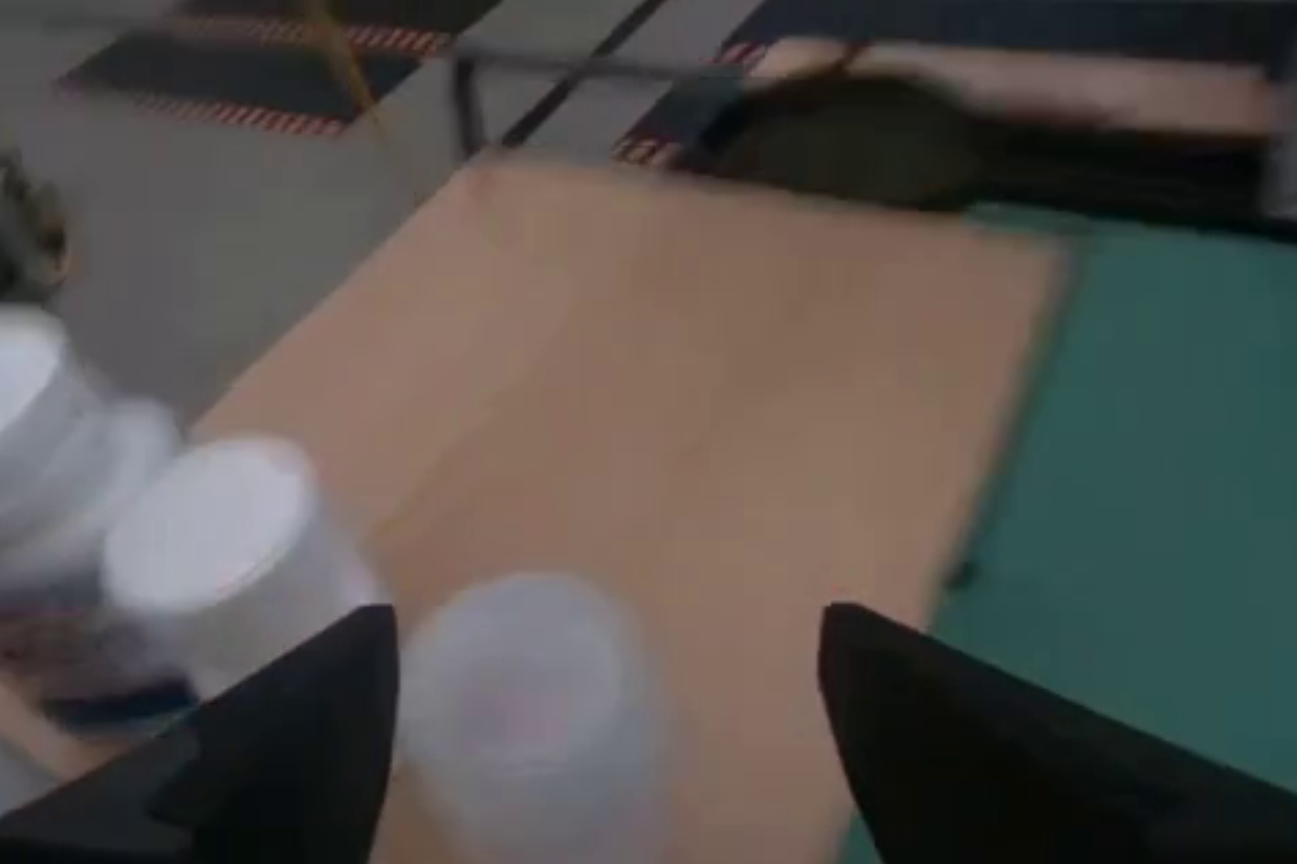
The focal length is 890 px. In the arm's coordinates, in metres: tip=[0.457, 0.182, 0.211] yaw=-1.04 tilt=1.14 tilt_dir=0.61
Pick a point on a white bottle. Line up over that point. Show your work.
White bottle: pixel (530, 739)
Where the gripper would land: (632, 742)
Gap right in the image ~ -0.014 m
Gap up in the image ~ -0.001 m
Image right, in the arm's axes = (cos(yaw), sin(yaw)) = (cos(-1.04), sin(-1.04)) = (0.506, -0.862)
Image up, in the arm's axes = (-sin(yaw), cos(yaw)) = (0.862, 0.506)
Move = gap right * image right + gap up * image up = -0.014 * (0.506, -0.862) + (-0.001) * (0.862, 0.506) = (-0.008, 0.012) m
Target = tip + move = (0.457, 0.182) + (-0.008, 0.012) = (0.449, 0.194) m
Length of the move = sqrt((-0.008)**2 + 0.012**2) = 0.014 m
Lined up to begin with (within 0.02 m)? 0.014 < 0.02, so yes
